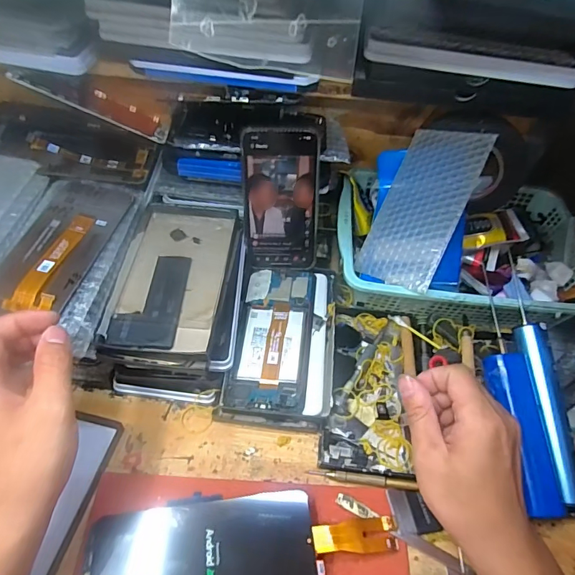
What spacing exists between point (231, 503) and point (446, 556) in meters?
0.179

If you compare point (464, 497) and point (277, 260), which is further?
point (277, 260)

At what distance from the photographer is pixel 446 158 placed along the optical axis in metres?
0.441

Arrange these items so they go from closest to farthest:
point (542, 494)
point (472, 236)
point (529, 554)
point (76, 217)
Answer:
1. point (529, 554)
2. point (542, 494)
3. point (76, 217)
4. point (472, 236)

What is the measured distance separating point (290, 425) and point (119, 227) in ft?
0.802

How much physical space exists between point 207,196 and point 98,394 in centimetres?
23.1

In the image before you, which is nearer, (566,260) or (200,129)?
(200,129)

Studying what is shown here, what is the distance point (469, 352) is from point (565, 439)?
0.352ft

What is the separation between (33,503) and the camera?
0.265 meters

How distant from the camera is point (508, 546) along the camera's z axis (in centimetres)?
28.6

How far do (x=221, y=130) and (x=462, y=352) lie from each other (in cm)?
32.7

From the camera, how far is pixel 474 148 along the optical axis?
428 millimetres

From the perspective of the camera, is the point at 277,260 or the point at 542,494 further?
the point at 277,260

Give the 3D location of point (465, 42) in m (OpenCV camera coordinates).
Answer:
(0.143, -0.197, 0.353)

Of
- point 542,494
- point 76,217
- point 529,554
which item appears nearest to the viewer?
point 529,554

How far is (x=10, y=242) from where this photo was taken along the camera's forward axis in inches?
15.22

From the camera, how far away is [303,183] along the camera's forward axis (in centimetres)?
43.9

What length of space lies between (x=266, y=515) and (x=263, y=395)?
0.321 feet

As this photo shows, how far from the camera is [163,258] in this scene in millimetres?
428

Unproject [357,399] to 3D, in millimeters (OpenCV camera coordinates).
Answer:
(68, 109, 428)

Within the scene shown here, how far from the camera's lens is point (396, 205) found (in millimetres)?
460

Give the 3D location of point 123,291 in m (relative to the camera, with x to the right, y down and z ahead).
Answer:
(-0.152, 0.004, 0.409)

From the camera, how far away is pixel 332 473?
1.271 feet
